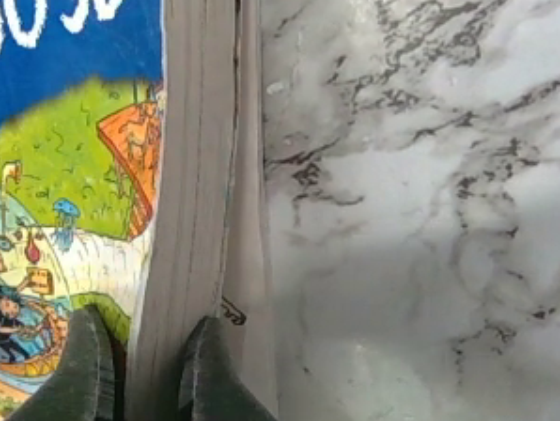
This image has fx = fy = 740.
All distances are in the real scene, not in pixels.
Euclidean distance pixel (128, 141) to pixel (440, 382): 3 inches
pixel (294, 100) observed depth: 6 inches
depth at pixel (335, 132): 6 inches
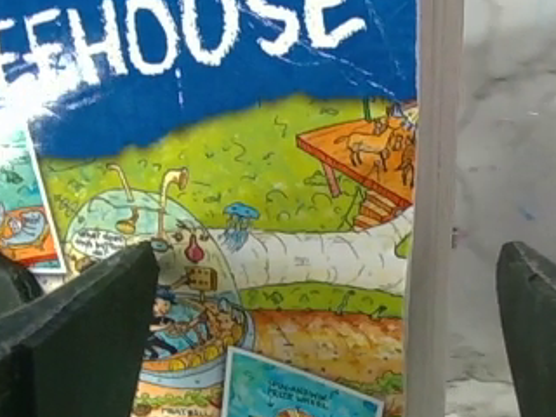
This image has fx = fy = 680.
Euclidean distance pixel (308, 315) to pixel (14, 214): 3 inches
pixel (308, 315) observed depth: 6 inches
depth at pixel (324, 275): 6 inches
